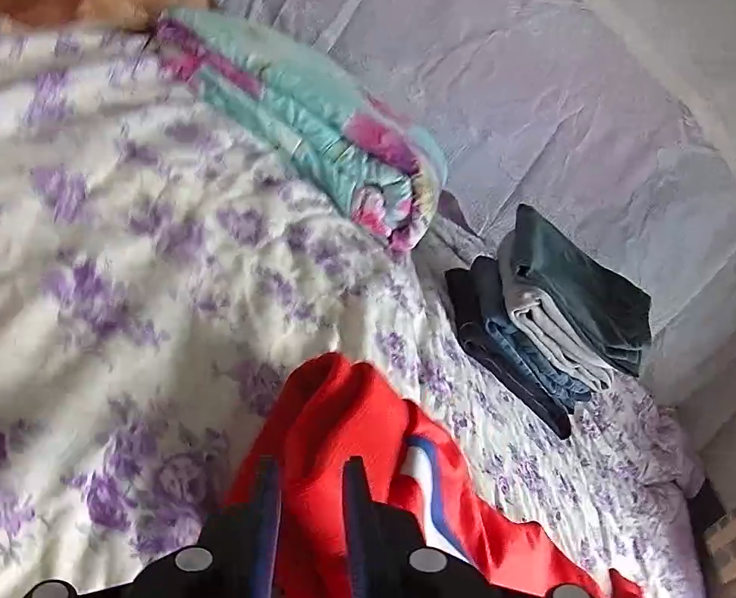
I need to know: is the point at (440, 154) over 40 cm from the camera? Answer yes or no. Yes.
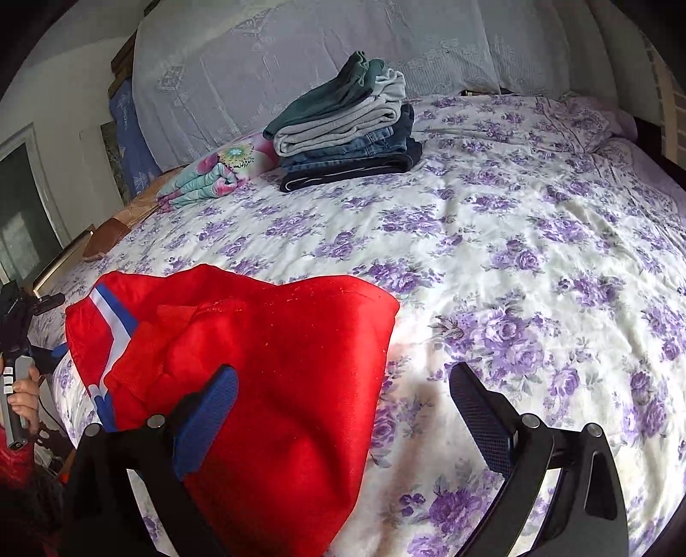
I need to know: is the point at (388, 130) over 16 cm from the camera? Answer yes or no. Yes.
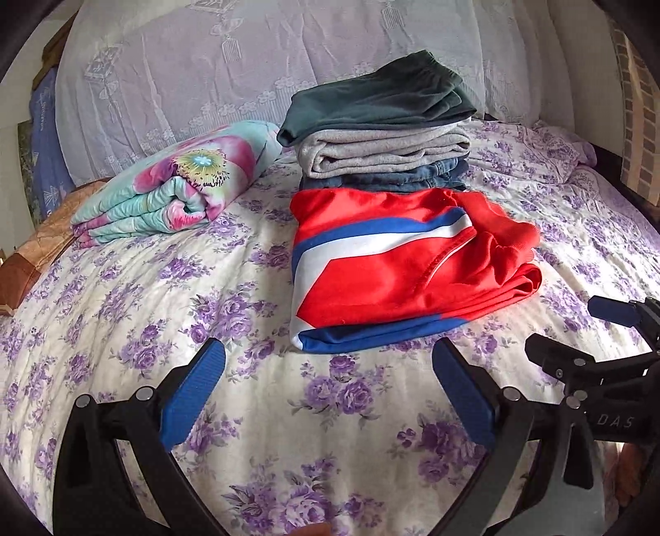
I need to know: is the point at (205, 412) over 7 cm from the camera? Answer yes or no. Yes.
